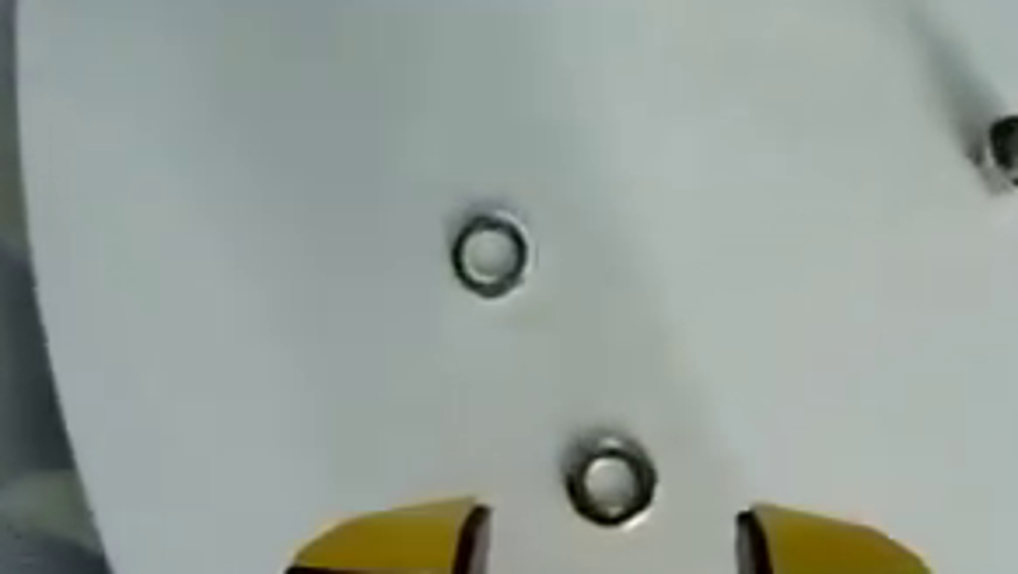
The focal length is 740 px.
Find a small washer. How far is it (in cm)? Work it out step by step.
Location: (610, 481)
Endpoints: (564, 481), (655, 481)
Size in pixels = 655 − 564 = 91 px
True size ≈ 1.9 cm
Depth = focal length × true size / size in pixels = 740 × 1.9 / 91 = 15.5 cm
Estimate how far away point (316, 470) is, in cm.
15.1
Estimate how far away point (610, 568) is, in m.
0.142
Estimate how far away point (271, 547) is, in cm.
14.6
